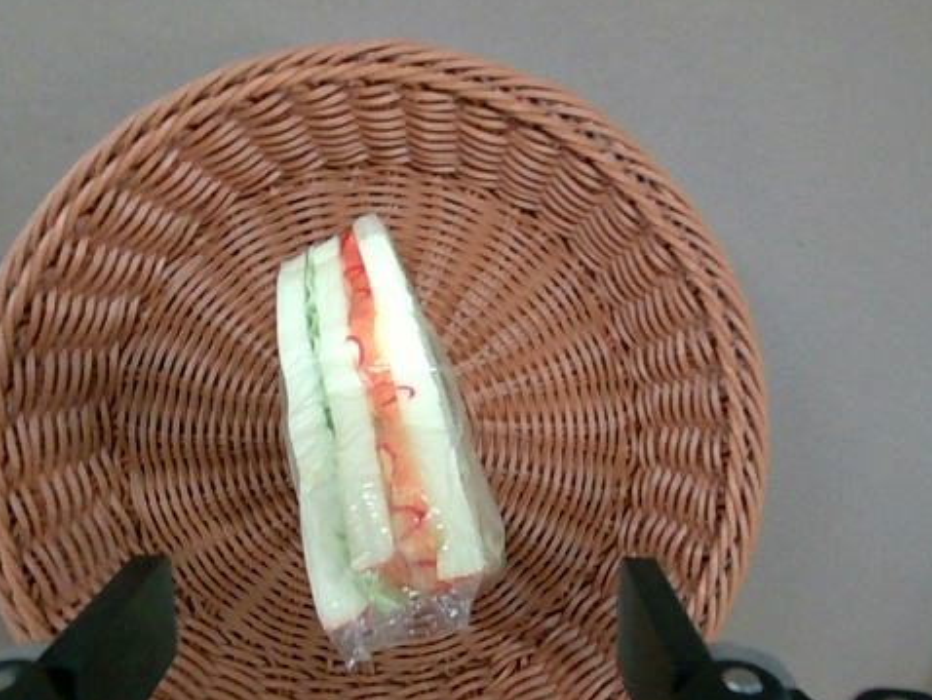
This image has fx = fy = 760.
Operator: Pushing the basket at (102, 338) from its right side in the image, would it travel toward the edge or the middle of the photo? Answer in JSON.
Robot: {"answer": "the edge"}
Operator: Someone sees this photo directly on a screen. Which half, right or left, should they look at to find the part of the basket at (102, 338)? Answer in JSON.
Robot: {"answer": "left"}
